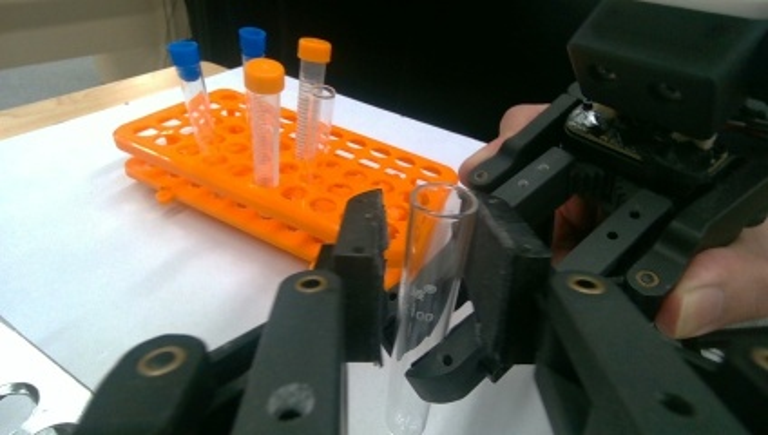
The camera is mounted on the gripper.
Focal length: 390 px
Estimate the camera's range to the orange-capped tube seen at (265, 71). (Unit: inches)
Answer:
8
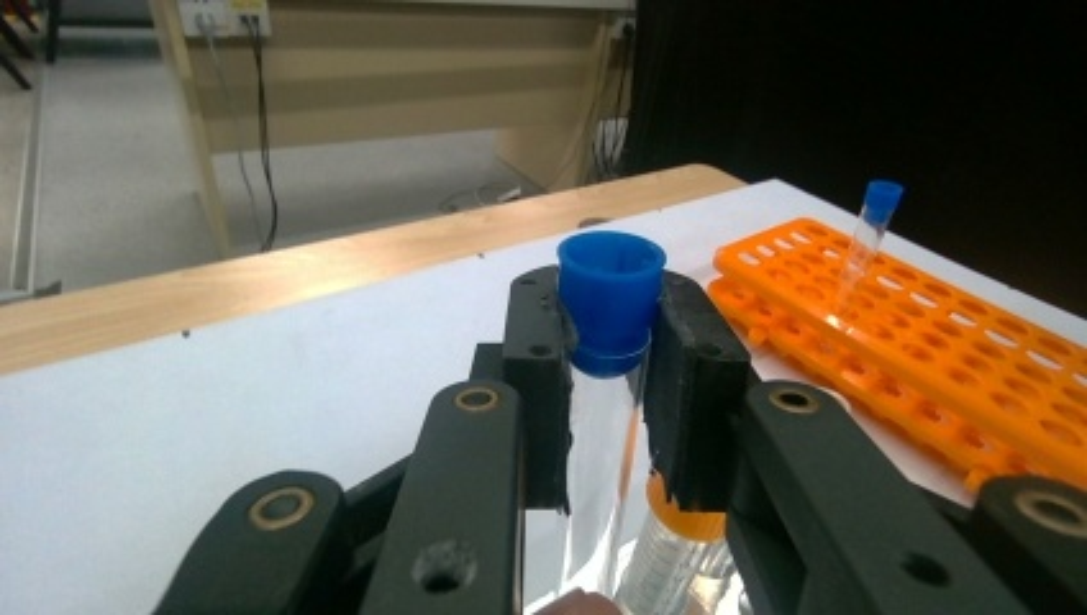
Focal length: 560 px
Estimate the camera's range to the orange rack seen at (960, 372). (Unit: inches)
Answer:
12
